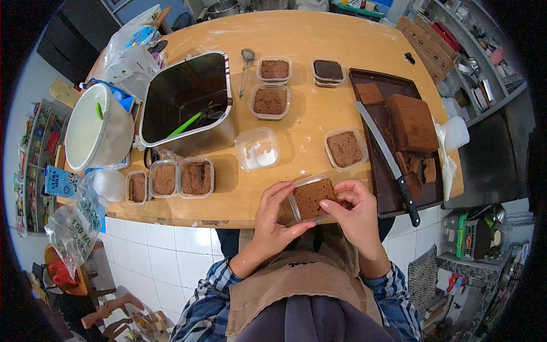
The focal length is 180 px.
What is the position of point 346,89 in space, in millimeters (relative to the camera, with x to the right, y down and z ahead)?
(181, -204, 371)

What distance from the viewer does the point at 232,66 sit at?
16.50 inches

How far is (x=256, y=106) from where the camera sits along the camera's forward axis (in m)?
0.331

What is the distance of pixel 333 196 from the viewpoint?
264mm

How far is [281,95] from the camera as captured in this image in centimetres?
33.1

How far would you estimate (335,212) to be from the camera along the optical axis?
243 millimetres

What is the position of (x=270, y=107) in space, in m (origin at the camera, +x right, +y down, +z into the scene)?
(-0.007, -0.127, 0.328)

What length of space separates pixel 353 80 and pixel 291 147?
0.785 feet

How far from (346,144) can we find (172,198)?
1.288 ft

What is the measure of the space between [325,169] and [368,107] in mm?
192

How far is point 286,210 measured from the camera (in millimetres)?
333

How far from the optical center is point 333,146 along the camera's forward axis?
31.1 centimetres

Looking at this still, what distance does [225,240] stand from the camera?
1.689 ft

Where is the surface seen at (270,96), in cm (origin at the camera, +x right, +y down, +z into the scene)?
(-0.6, -15.4, 33.3)

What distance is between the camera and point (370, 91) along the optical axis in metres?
0.352

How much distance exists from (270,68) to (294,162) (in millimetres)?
219

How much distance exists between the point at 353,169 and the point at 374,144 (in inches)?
2.92

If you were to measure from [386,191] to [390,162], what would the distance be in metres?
0.063
